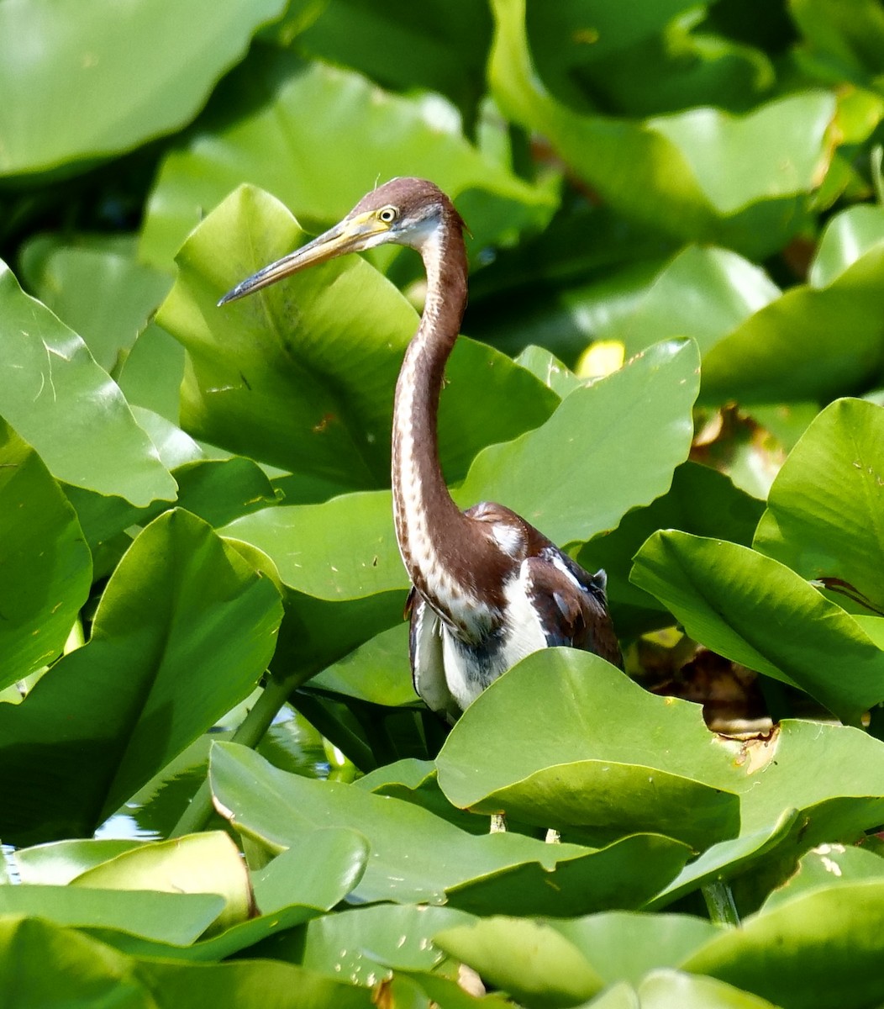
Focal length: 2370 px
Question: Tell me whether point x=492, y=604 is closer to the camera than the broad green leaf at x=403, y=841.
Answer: No

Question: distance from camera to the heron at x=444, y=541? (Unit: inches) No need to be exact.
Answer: 56 in

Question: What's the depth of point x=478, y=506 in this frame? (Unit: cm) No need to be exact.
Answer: 149 cm

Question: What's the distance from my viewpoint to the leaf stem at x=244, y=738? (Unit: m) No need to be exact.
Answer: 1.37 m

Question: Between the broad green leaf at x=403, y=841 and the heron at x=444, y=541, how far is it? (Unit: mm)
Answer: 268 mm

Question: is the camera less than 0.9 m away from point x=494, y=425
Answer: No

